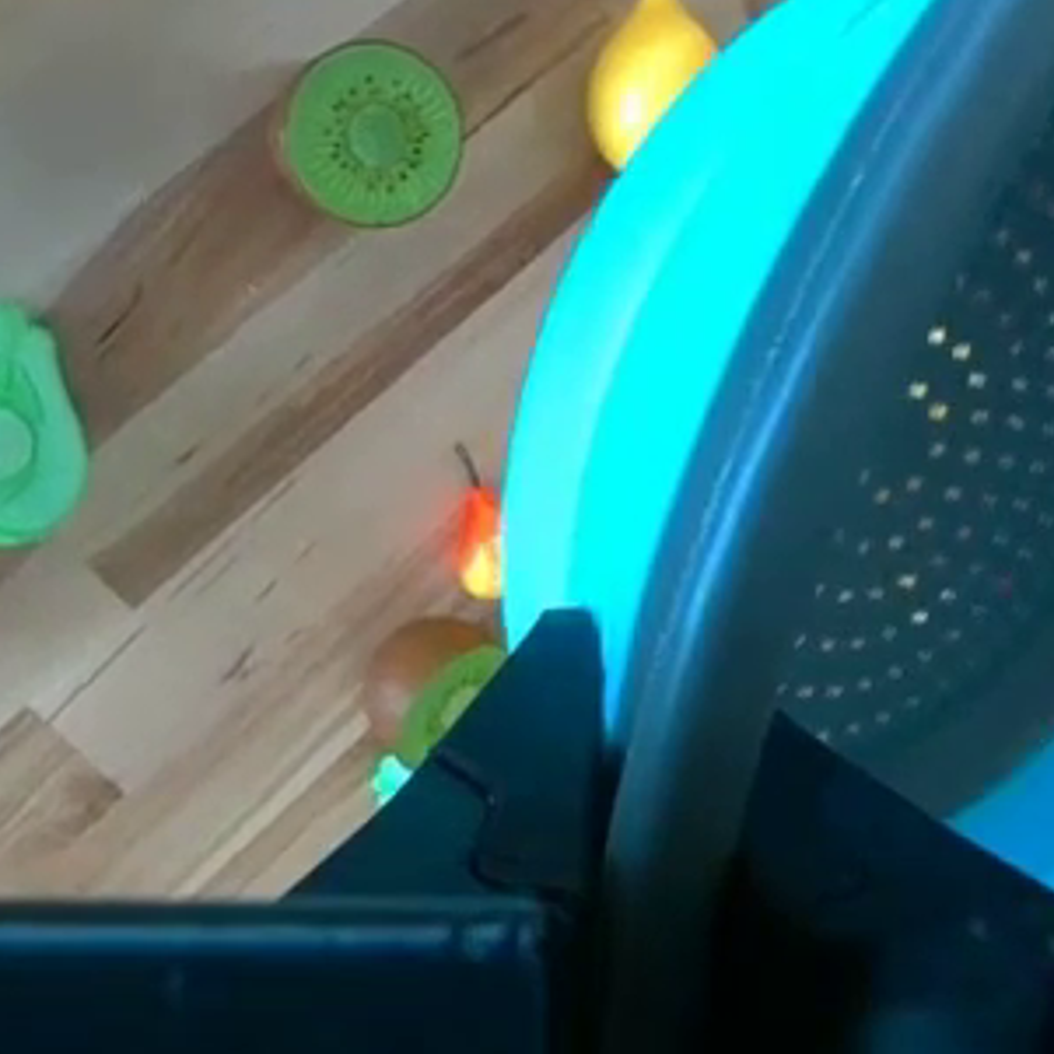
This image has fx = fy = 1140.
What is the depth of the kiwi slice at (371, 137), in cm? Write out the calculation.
Real span ≈ 4.6 cm
Edges: (371, 43), (371, 225)
Span in pixels = 225 − 43 = 182 px
Distance from the camera = focal length × real span ÷ span in pixels = 1140 × 4.6 ÷ 182 = 28.8 cm
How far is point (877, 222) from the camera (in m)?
0.06
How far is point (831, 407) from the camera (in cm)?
6.3
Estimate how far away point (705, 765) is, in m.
0.07
